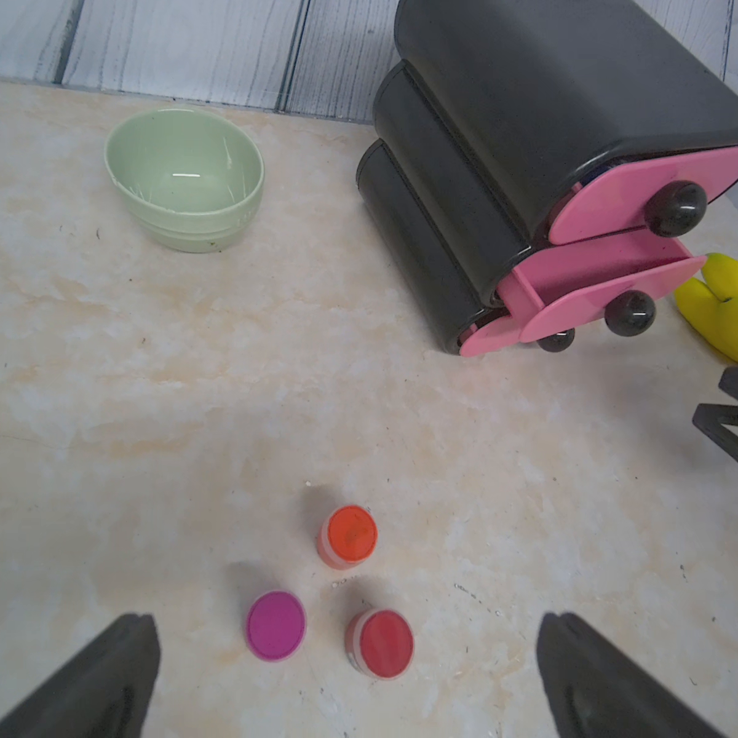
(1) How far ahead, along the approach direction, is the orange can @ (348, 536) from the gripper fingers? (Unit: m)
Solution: Approximately 0.12 m.
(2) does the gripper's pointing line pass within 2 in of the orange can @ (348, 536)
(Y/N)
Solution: N
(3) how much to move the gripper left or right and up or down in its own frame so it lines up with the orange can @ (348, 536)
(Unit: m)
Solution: Right 0.01 m, down 0.09 m.
